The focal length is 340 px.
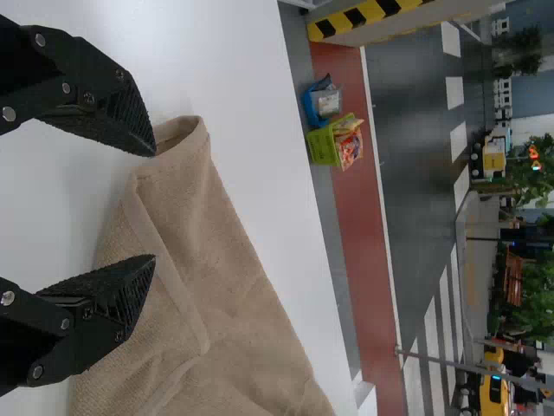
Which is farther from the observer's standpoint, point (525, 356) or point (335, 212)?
point (525, 356)

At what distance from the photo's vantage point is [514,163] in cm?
789.8

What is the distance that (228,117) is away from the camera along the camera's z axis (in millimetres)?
378

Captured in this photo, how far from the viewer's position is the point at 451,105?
5.987 m

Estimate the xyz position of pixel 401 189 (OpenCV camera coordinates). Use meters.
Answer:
(1.297, -0.159, 3.528)

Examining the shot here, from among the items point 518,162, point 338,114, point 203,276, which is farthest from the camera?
point 518,162

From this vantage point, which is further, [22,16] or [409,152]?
[409,152]

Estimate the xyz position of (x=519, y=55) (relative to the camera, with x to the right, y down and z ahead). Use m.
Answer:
(8.017, -4.901, 11.081)

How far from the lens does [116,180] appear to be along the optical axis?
0.906ft

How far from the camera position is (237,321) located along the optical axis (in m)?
0.357

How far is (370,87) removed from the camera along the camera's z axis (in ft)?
9.495

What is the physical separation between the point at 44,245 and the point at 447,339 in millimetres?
6157

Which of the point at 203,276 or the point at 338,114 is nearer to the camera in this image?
the point at 203,276

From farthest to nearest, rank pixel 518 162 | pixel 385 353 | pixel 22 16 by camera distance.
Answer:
pixel 518 162 > pixel 385 353 > pixel 22 16

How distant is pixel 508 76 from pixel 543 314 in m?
7.720

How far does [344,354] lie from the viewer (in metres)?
0.593

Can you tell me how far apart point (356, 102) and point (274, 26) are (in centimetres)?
234.9

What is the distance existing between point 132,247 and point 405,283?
12.235 feet

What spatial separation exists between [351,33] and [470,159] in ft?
22.470

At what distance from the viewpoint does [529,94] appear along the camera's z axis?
11.339m

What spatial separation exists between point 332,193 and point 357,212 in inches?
17.15

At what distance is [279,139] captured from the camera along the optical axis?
1.482 feet

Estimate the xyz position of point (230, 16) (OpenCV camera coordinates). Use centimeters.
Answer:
(-5.2, -21.4, 38.3)
